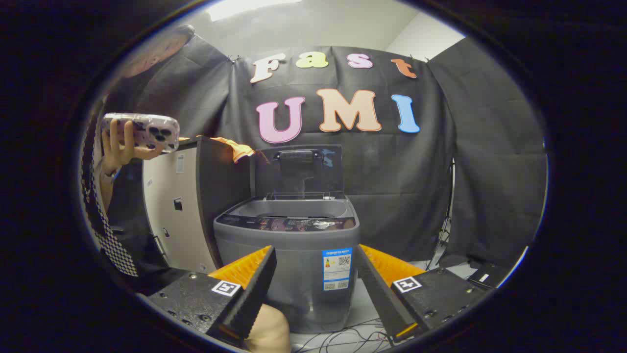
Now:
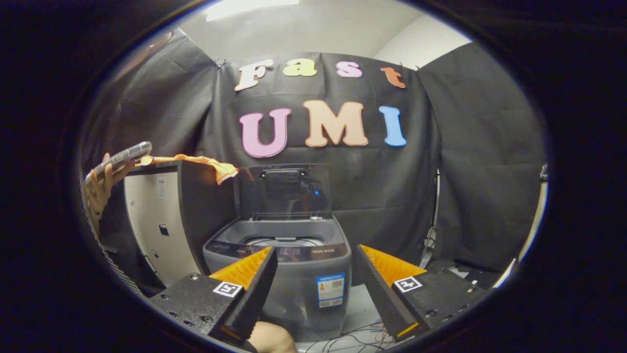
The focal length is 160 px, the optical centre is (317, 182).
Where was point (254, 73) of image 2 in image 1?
[268, 66]
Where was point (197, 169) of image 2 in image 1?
[215, 146]
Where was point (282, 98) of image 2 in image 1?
[296, 88]
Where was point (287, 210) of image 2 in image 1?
[300, 189]
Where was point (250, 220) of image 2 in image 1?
[264, 199]
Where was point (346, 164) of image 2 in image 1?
[360, 150]
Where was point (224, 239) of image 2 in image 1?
[236, 213]
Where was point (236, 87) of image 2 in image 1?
[251, 79]
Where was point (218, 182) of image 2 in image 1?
[235, 160]
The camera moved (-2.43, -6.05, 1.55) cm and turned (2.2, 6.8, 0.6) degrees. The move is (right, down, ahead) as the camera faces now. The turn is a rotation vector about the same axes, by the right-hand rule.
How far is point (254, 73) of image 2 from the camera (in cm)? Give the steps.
Match in image 1: (268, 66)
Lens distortion: too large to triangulate
Depth ~ 76.0 cm
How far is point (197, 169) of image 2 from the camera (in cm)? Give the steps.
Match in image 1: (215, 146)
Lens distortion: too large to triangulate
Depth ~ 33.3 cm
